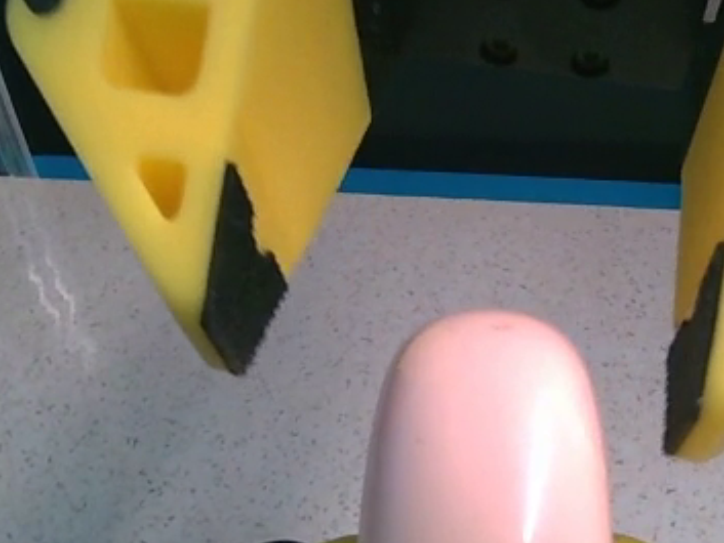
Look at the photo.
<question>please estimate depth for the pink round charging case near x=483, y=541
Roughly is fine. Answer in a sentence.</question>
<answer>The camera is 54 mm from the pink round charging case near x=483, y=541.</answer>
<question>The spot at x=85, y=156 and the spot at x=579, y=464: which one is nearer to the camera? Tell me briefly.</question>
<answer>The spot at x=579, y=464.</answer>
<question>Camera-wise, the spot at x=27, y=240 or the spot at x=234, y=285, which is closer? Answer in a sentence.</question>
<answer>The spot at x=234, y=285 is in front.</answer>
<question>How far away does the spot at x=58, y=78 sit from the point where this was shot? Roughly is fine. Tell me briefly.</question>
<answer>Estimated at 81 mm.</answer>
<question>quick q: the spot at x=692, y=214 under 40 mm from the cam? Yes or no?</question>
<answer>No.</answer>
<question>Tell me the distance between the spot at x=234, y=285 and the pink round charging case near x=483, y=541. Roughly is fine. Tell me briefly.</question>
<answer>37 mm</answer>
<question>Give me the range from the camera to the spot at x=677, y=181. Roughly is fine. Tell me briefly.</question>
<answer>Somewhere near 680 mm.</answer>
